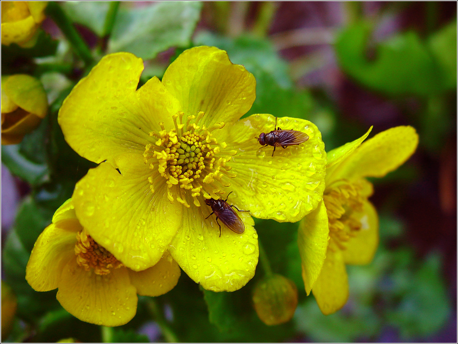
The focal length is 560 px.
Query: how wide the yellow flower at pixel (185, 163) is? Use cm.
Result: Close to 3.9 centimeters.
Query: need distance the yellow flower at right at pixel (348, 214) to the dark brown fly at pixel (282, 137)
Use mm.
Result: 24 millimeters
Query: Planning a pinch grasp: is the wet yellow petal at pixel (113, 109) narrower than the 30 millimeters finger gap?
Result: Yes.
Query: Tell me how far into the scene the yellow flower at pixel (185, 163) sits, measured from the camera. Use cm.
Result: Around 8.7 centimeters.
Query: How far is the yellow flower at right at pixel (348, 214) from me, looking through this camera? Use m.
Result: Its depth is about 0.100 meters.
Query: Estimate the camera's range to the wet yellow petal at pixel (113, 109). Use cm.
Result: Somewhere near 8.0 centimeters.
